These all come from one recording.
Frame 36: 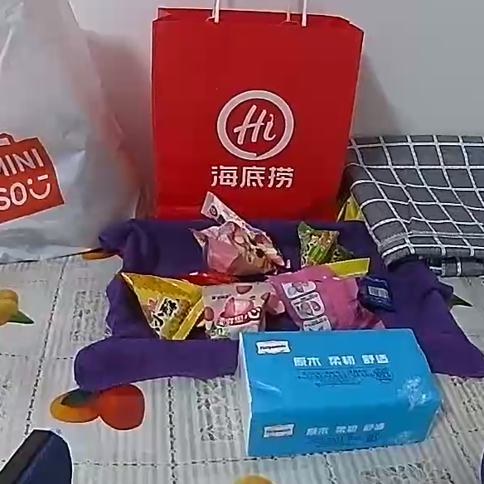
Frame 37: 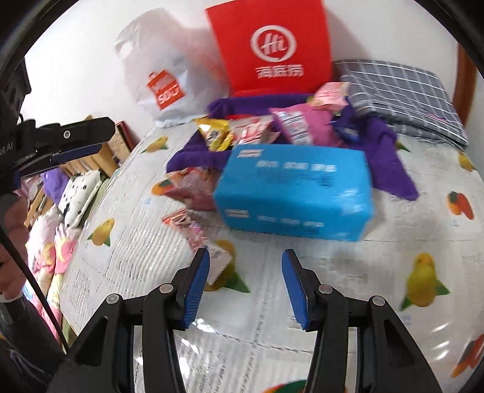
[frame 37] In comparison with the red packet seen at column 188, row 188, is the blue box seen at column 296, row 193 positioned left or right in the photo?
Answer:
Right
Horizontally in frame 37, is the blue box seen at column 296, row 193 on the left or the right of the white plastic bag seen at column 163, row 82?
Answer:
Right
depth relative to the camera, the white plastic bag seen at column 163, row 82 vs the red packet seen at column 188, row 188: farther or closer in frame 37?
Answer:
Farther
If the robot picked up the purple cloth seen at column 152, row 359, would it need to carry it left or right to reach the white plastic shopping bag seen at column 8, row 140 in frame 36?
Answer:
Left
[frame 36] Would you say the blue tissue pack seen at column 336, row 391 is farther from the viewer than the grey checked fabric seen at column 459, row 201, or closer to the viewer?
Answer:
Closer
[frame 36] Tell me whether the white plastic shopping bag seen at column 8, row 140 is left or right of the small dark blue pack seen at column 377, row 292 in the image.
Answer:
Left
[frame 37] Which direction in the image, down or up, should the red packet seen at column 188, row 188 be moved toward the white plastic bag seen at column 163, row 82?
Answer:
Up
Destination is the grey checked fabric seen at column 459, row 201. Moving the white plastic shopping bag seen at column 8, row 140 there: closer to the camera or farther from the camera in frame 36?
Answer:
Farther
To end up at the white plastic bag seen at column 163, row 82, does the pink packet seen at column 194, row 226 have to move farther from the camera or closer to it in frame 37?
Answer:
Farther
